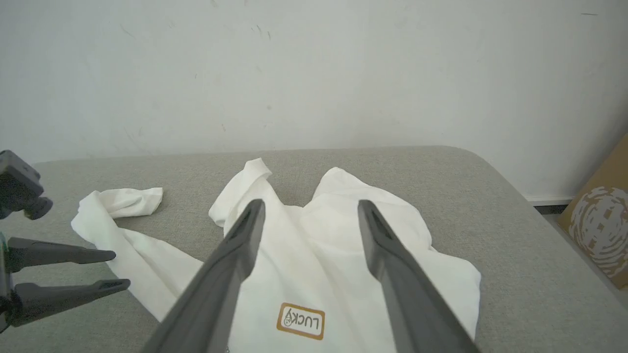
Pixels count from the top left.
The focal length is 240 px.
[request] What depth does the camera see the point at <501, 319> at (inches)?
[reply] 8.9 inches
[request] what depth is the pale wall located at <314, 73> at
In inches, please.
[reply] 20.9 inches
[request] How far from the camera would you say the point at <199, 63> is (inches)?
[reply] 20.5 inches
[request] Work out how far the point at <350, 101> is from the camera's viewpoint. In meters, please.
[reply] 0.567 meters
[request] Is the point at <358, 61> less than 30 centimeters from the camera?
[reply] No
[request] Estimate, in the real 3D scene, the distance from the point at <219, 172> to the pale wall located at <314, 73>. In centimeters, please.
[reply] 29.4 centimeters
